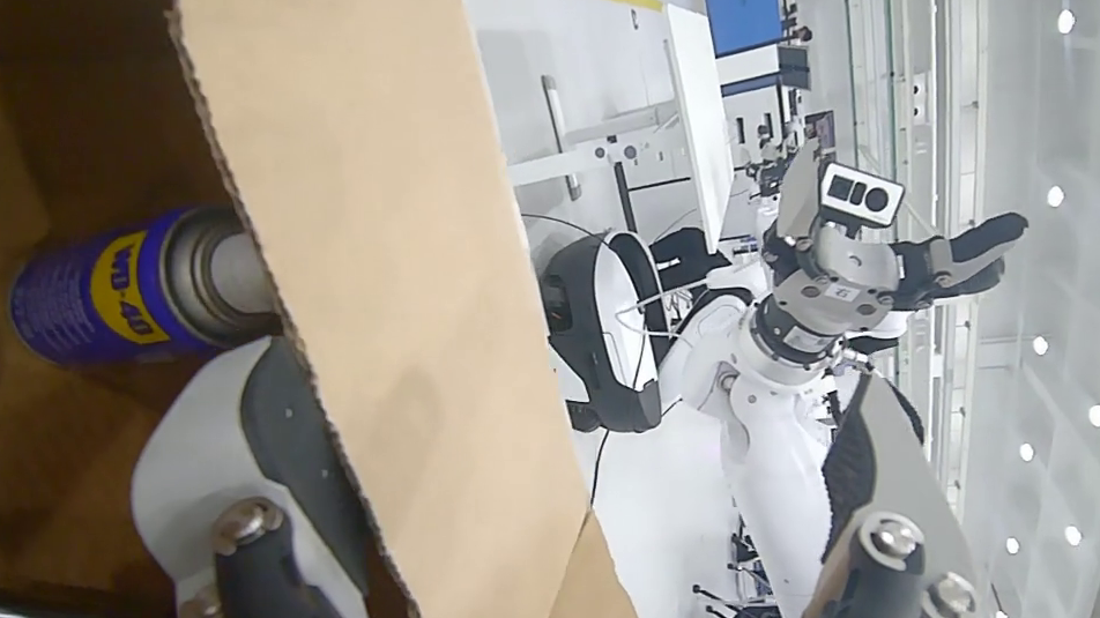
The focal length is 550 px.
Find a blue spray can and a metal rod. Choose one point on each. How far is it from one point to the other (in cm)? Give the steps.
Blue spray can: at (117, 299), depth ≈ 15.4 cm
Metal rod: at (4, 607), depth ≈ 16.1 cm
Offset in the image plane ≈ 10.7 cm
Depth offset = 16.1 − 15.4 = 0.7 cm
Total distance = √(offset in the image plane² + depth offset²) = √(10.7² + 0.7²) = 10.7 cm
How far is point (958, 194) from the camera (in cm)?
707.8
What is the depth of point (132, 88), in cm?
21.3
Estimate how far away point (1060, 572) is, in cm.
645.4
